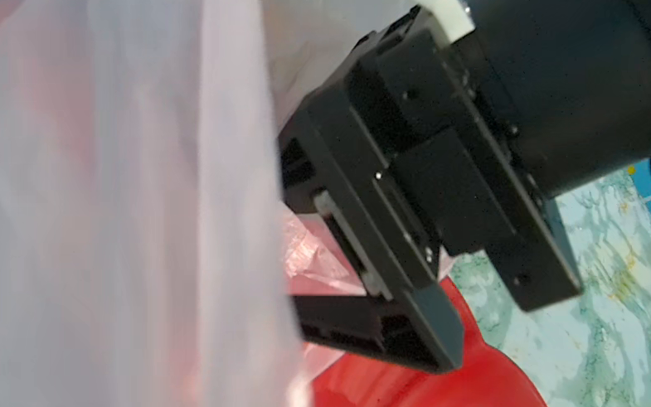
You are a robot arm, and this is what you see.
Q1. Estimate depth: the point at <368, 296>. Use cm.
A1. 14.2

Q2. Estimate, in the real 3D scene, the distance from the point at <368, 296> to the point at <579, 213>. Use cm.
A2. 48.8

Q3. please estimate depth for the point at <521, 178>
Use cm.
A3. 14.4

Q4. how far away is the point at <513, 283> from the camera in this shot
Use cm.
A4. 13.8

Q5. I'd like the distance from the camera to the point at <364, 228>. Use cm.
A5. 13.0

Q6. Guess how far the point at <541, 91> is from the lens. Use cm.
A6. 14.1

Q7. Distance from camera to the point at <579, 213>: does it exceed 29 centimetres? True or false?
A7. true

